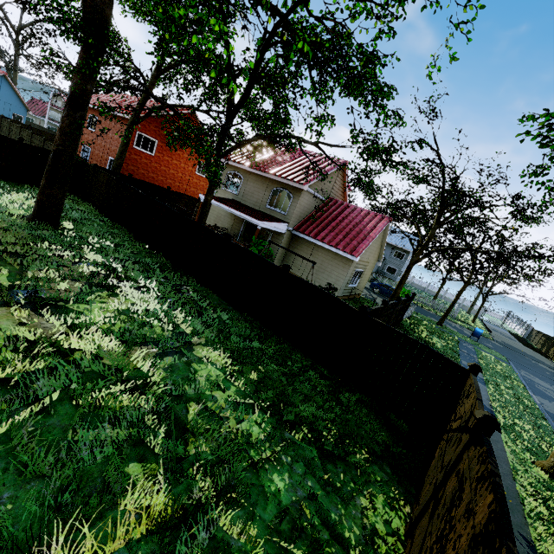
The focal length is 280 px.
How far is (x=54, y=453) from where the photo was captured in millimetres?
3842

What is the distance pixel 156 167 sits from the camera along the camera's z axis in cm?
2694

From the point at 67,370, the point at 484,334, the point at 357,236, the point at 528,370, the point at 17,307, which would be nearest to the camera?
the point at 67,370

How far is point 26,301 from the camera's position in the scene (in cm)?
661

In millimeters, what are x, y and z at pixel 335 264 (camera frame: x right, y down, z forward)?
(3985, -856, 18891)

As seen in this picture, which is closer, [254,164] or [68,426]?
[68,426]

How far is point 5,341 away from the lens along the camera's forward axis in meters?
5.29

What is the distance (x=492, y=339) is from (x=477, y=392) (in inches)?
1366

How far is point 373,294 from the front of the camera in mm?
28859

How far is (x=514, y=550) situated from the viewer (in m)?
2.28

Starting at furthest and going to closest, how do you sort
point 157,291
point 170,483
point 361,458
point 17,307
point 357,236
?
point 357,236 > point 157,291 > point 17,307 > point 361,458 > point 170,483

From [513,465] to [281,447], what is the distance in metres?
7.95

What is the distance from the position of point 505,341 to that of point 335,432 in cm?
4029

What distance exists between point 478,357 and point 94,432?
78.4ft

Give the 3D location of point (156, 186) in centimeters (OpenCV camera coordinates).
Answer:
(-982, -735, 2252)

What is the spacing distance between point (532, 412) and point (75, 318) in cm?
1952

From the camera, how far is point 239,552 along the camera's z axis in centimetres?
358

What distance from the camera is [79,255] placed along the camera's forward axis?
10008 mm

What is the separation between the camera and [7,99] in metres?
34.8

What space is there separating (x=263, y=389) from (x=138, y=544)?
12.2 feet

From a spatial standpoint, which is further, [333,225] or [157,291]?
[333,225]

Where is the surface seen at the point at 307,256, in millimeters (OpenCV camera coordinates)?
(2222, -1471, 20031)

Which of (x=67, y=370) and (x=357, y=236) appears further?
(x=357, y=236)
